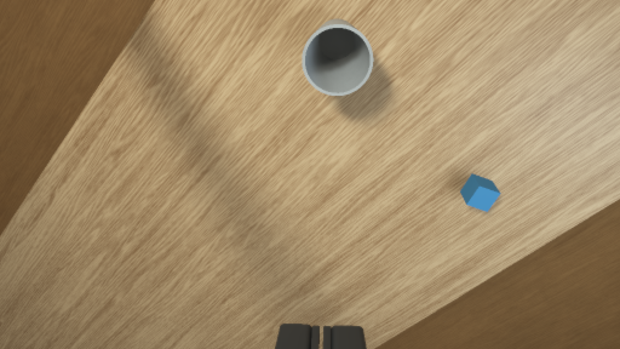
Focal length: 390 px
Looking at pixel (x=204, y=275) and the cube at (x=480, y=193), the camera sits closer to the cube at (x=480, y=193).
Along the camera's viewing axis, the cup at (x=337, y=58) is 445 mm out.
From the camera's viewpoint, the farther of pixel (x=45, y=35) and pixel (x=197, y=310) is pixel (x=45, y=35).
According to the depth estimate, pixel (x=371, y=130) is 493 mm from the camera.
